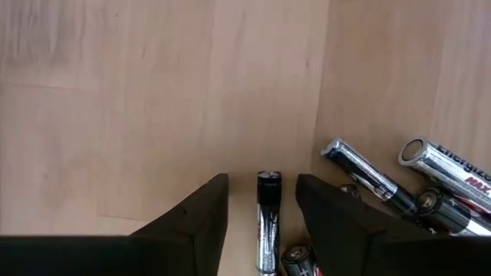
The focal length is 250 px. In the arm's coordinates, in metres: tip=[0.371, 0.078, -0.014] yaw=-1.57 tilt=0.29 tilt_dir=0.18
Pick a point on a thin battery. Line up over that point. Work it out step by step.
Thin battery: at (268, 177)
Going straight down, the gripper lands at: (270, 184)
Gap right in the image ≈ -0.001 m
Gap up in the image ≈ 0.005 m
Image right, in the arm's axes = (cos(yaw), sin(yaw)) = (cos(-1.57), sin(-1.57)) = (0.001, -1.000)
Image up, in the arm's axes = (-sin(yaw), cos(yaw)) = (1.000, 0.001)
Move = gap right · image right + gap up · image up = -0.001 · (0.001, -1.000) + 0.005 · (1.000, 0.001) = (0.005, 0.001) m
New position = tip + move = (0.371, 0.078) + (0.005, 0.001) = (0.376, 0.079) m
Distance to move = √(0.005² + 0.001²) = 0.005 m
Lined up to begin with (within 0.02 m)? 0.005 < 0.02, so yes
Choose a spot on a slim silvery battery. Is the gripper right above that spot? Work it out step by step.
Slim silvery battery: at (425, 156)
Going straight down, the gripper lands at: (270, 184)
Gap right in the image ≈ 0.055 m
Gap up in the image ≈ 0.014 m
Image right, in the arm's axes = (cos(yaw), sin(yaw)) = (cos(-1.57), sin(-1.57)) = (0.001, -1.000)
Image up, in the arm's axes = (-sin(yaw), cos(yaw)) = (1.000, 0.001)
Move = gap right · image right + gap up · image up = 0.055 · (0.001, -1.000) + 0.014 · (1.000, 0.001) = (0.014, -0.055) m
New position = tip + move = (0.371, 0.078) + (0.014, -0.055) = (0.385, 0.023) m
Distance to move = √(0.014² + (-0.055)²) = 0.057 m
Lined up (within 0.02 m)? 0.057 ≥ 0.02, so no
